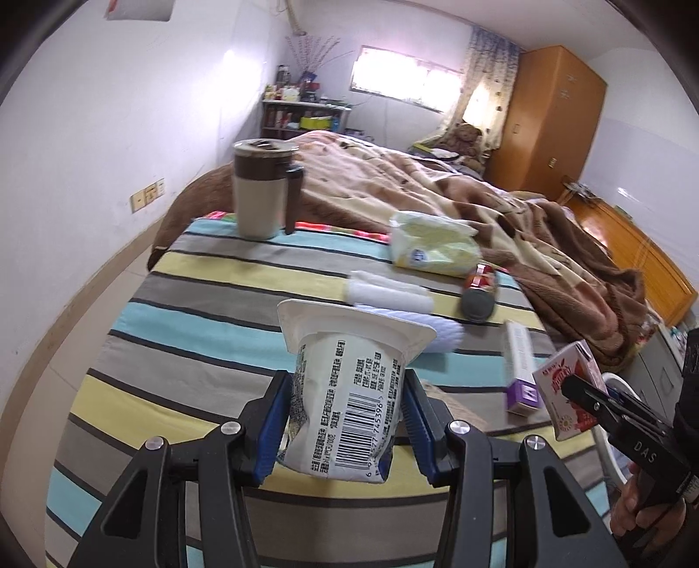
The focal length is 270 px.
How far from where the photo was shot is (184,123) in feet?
3.197

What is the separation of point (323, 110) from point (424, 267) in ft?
7.324

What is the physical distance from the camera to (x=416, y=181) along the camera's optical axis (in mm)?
999

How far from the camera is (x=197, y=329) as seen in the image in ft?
0.756

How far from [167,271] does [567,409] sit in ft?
1.447

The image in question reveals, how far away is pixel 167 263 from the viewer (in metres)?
0.289

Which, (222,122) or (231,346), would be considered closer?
(231,346)

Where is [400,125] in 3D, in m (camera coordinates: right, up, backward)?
(0.508, 1.735, -2.106)

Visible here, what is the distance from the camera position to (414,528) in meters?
0.141

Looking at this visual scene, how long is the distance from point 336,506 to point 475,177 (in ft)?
8.142

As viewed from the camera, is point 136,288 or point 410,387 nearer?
point 410,387

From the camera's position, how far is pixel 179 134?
0.982m

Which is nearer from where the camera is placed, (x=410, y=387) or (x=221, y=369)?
(x=410, y=387)

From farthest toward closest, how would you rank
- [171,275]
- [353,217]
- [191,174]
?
[191,174]
[353,217]
[171,275]

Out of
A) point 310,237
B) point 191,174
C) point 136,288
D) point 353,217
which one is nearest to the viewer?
point 310,237

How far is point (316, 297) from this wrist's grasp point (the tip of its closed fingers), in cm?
17.6

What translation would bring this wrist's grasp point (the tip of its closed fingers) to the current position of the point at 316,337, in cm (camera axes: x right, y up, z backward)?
(-1.1, 2.4, 3.5)

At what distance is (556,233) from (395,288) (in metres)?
1.112

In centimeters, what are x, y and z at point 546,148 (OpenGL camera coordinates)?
(150.1, 119.7, -133.8)

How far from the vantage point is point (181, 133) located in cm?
99.3

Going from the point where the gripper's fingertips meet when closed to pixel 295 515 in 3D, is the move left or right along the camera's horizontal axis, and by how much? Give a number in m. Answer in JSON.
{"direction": "left", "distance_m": 0.035}

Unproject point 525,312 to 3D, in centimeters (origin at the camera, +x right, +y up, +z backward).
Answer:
(29.2, -0.9, -37.0)

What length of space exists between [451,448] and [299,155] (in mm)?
904

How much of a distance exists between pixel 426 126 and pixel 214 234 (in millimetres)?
2543

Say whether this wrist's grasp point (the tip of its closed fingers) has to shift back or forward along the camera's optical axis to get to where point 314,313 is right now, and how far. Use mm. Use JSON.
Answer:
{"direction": "back", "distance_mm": 33}

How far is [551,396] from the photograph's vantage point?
0.556 ft

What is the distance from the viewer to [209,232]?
0.356 meters
